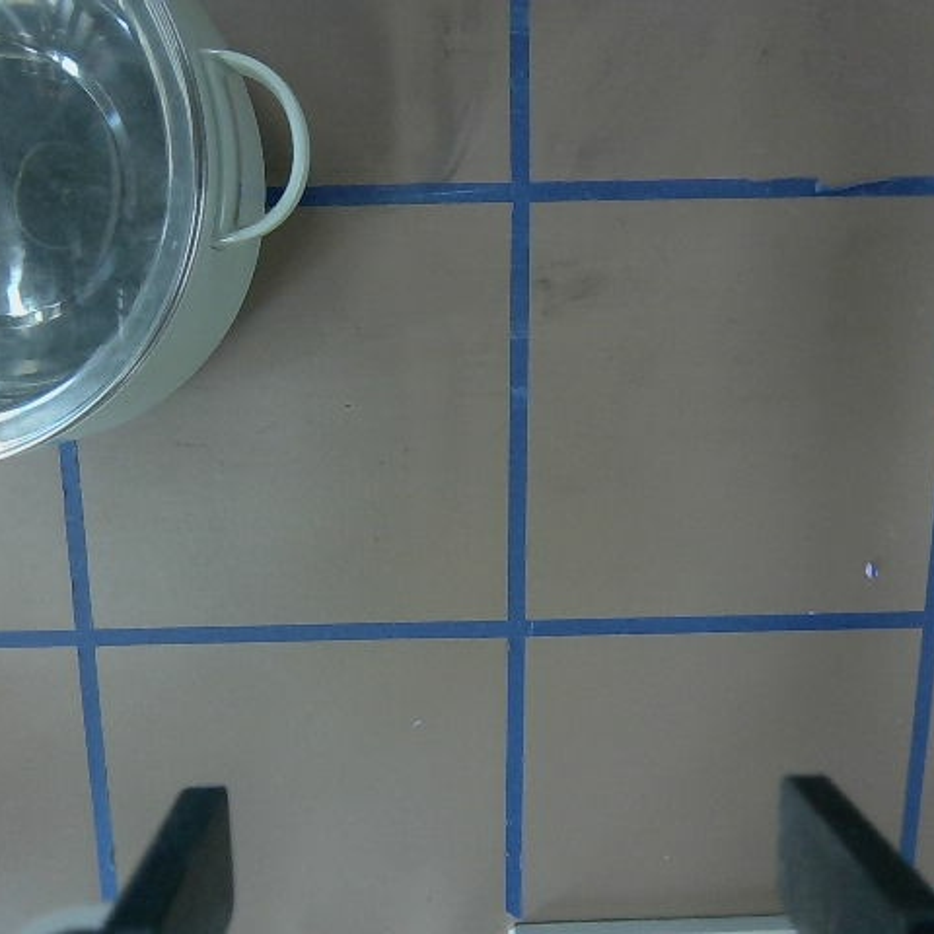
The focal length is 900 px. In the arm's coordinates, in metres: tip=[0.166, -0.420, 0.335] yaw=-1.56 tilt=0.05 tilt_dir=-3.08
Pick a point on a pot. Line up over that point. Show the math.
Pot: pixel (183, 341)
Where the gripper would land: (452, 483)
Error right in the picture ≈ -0.113 m
Error up in the picture ≈ 0.080 m
Picture right, in the arm's axes = (cos(yaw), sin(yaw)) = (cos(-1.56), sin(-1.56)) = (0.011, -1.000)
Picture up, in the arm's axes = (-sin(yaw), cos(yaw)) = (1.000, 0.011)
Move = error right × picture right + error up × picture up = -0.113 × (0.011, -1.000) + 0.080 × (1.000, 0.011) = (0.079, 0.114) m
Goal = tip + move = (0.166, -0.420) + (0.079, 0.114) = (0.245, -0.306) m
Length of the move = √(0.079² + 0.114²) = 0.139 m
Lined up before moving (within 0.02 m)? 0.139 ≥ 0.02, so no
